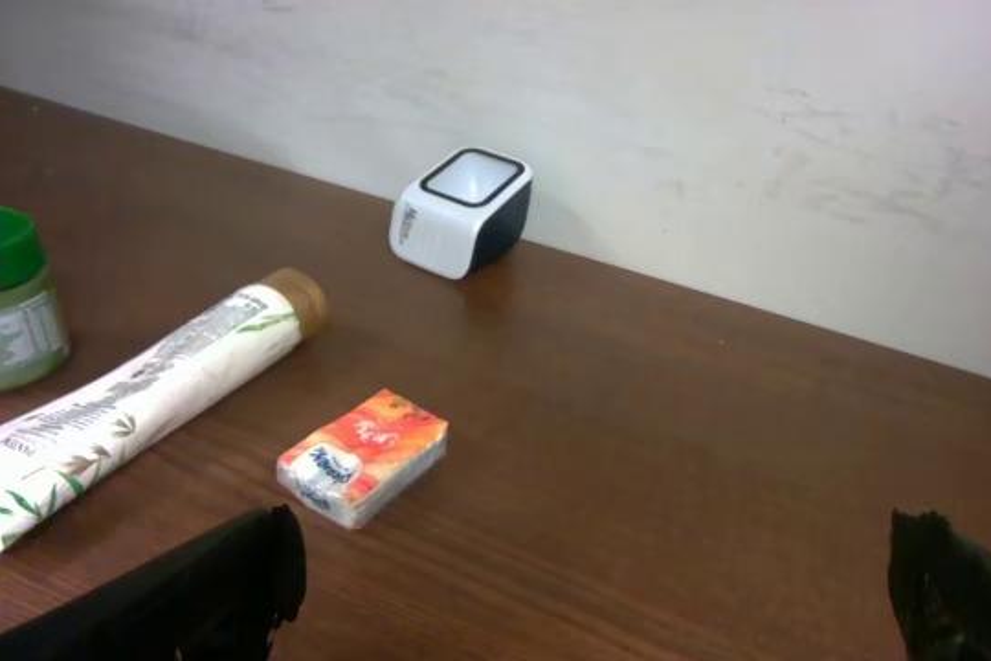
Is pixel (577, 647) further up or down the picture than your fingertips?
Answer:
down
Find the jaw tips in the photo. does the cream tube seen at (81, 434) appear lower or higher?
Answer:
higher
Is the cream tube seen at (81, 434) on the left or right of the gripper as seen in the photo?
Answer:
left
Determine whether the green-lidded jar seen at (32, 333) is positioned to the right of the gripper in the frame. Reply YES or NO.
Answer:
NO
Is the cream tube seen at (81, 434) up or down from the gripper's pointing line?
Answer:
down
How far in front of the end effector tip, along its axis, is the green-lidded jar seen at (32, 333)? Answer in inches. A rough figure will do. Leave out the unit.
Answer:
8
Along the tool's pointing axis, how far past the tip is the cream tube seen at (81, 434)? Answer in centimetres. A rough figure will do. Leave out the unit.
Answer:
15
